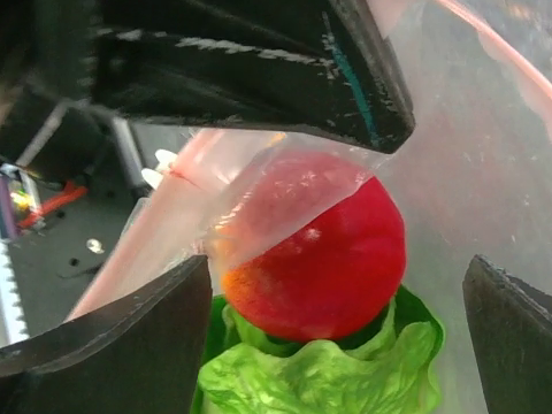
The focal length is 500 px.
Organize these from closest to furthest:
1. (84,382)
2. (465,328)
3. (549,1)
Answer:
1. (84,382)
2. (465,328)
3. (549,1)

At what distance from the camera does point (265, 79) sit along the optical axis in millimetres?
117

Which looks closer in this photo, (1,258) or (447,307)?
(447,307)

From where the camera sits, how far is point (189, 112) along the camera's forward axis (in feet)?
0.390

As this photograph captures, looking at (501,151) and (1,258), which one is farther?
(1,258)

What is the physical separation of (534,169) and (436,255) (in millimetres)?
101

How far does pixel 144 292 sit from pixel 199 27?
0.059m

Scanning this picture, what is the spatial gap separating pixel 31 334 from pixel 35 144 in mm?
137

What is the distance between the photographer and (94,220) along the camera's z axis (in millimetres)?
397

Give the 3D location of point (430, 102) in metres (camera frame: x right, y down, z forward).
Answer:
(0.123, -0.083, 0.383)

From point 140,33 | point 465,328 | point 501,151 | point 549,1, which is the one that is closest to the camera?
point 140,33

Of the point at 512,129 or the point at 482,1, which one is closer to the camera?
the point at 512,129

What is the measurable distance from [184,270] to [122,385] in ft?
0.138

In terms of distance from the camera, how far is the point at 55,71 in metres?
0.101

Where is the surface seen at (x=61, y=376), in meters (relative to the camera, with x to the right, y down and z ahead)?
(-0.030, 0.024, 0.074)

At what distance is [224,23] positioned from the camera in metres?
0.104

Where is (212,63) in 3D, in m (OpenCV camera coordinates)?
(-0.014, -0.032, 0.114)

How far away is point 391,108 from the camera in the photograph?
121 mm

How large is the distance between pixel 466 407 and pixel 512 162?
0.180 m

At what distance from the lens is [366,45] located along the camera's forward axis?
10.7 centimetres

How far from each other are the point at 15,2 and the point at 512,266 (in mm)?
331

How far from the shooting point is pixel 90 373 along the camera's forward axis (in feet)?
0.267

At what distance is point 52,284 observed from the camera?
0.389 m
